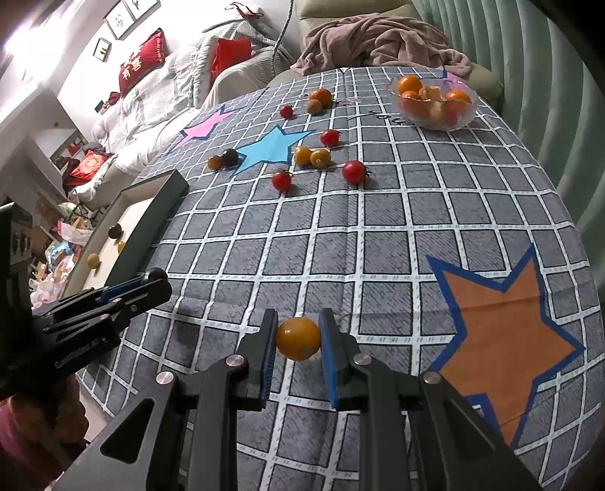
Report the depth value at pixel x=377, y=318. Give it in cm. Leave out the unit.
13.6
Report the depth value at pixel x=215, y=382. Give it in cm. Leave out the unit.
6.2
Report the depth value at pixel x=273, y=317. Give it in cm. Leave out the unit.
11.1
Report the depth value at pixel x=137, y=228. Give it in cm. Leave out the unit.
24.1
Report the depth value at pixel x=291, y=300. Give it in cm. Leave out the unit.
16.2
